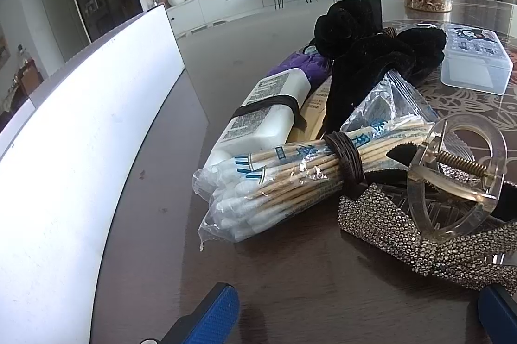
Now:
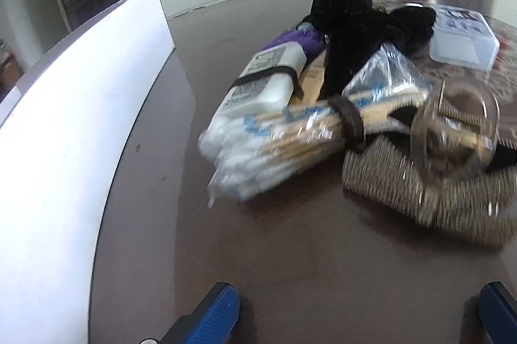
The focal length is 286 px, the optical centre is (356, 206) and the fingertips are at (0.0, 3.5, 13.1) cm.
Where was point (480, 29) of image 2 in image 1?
[493, 50]
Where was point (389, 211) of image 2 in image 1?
[387, 257]
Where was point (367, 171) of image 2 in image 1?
[363, 217]
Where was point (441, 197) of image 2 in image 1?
[439, 250]
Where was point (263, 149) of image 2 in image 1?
[254, 193]
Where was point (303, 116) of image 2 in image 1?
[297, 156]
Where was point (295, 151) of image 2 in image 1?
[288, 194]
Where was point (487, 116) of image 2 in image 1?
[493, 156]
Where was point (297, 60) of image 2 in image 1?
[299, 88]
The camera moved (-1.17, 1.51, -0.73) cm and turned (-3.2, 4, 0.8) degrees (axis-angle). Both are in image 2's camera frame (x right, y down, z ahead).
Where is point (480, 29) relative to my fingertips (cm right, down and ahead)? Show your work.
Same point in image 1: (493, 50)
Lens distortion: too large to triangulate
Estimated depth ≈ 22.4 cm
Right of the camera ≈ 12.2 cm
Down from the camera ≈ -17.5 cm
Offset = (right, down, depth) − fingertips = (12.2, -17.5, 22.4) − (0.0, 3.5, 13.1) = (12.2, -21.0, 9.3) cm
Would the fingertips close on that exact spot? no
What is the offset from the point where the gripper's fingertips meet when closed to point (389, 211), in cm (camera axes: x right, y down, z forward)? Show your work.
Same point in image 1: (387, 257)
Lens distortion: small
Corrected for the turn = (387, 257) rotated by (3.2, -4, -0.8) degrees = (367, 240)
Disparity in y = 240 − 211 = 29 px
Pixels from centre = 240 − 206 = 34 px
Depth = (focal length × move down − pixels from centre × move ahead) ÷ disparity = (286 × 1.51 − 34 × (-0.73)) ÷ 29 = (431.86 − (-24.82)) ÷ 29 = 456.68 ÷ 29 = 15.7 cm
Right of the camera = (x − centre x) × depth ÷ focal length = (389 − 356) × 15.7 ÷ 286 = 1.8 cm
Down from the camera = (y − centre y) × depth ÷ focal length = (211 − 206) × 15.7 ÷ 286 = 0.3 cm
Offset = (right, down, depth) − fingertips = (1.8, 0.3, 15.7) − (0.0, 3.5, 13.1) = (1.8, -3.2, 2.6) cm
Would the fingertips close on that exact spot? no
